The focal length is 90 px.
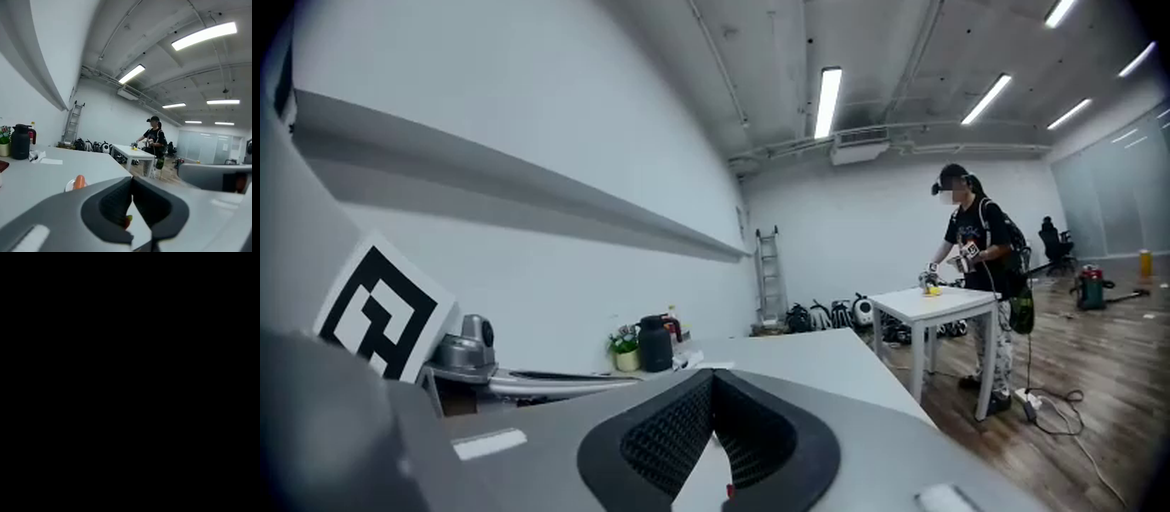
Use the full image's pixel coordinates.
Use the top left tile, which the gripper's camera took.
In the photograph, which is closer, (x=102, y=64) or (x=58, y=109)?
(x=58, y=109)

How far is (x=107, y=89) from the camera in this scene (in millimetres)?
3860

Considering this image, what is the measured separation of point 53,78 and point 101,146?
2810mm

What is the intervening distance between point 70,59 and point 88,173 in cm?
165.3

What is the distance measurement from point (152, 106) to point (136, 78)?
1842 mm

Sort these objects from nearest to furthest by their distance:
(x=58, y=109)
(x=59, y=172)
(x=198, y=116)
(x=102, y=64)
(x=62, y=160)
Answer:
(x=59, y=172) → (x=62, y=160) → (x=58, y=109) → (x=102, y=64) → (x=198, y=116)

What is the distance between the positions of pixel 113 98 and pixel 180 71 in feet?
9.440

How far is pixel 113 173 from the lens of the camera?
588 mm

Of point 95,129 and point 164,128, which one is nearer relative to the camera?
point 95,129

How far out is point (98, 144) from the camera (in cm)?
321.0

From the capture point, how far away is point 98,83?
11.982 ft

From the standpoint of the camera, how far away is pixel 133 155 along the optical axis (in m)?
1.264

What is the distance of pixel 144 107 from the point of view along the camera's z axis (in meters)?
4.897

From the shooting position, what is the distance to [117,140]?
4.031 meters

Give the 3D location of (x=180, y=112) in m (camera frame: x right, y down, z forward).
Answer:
(3.859, -0.988, 5.663)

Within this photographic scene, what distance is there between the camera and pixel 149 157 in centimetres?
138.7

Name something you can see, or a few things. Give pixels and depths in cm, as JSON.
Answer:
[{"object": "food", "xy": [79, 182], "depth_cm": 34.4}]

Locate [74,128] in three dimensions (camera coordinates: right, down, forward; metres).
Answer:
(-1.983, 0.078, 3.143)
